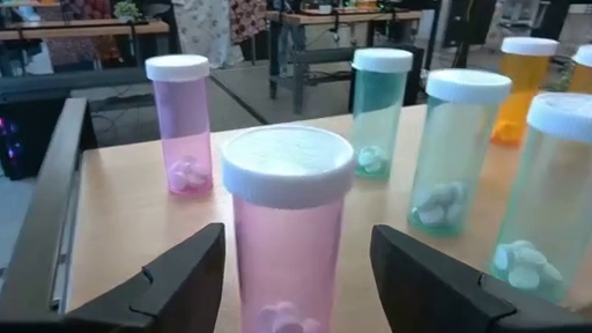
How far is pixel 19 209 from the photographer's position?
192.5 centimetres

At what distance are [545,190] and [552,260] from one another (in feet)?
0.086

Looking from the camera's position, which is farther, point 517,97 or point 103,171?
point 517,97

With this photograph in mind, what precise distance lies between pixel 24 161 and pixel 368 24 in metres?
2.923

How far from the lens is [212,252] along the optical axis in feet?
0.278

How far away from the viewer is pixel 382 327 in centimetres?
10.9

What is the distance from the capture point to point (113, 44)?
2.878 meters

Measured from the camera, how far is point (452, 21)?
152.05 inches

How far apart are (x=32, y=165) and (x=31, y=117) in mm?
321

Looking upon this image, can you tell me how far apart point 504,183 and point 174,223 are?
162mm

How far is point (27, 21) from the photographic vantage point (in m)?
2.391

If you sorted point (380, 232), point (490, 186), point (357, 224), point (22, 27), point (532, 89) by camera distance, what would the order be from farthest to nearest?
point (22, 27)
point (532, 89)
point (490, 186)
point (357, 224)
point (380, 232)

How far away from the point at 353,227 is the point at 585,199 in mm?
76

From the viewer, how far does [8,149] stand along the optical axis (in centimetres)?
213.6

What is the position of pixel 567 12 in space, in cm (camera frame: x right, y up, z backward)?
(315.5, 179.9, -461.5)

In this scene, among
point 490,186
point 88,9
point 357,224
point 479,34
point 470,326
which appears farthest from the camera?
point 479,34

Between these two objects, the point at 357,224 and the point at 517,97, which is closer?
the point at 357,224

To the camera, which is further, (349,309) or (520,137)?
(520,137)

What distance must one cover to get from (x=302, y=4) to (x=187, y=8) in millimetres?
1560

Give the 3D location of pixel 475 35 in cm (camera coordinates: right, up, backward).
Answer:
(184.1, 134.8, -400.3)

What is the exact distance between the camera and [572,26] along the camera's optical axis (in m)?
4.695

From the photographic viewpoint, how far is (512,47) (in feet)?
0.746

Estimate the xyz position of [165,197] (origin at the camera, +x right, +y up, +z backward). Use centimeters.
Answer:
(-6.3, -1.5, -17.7)
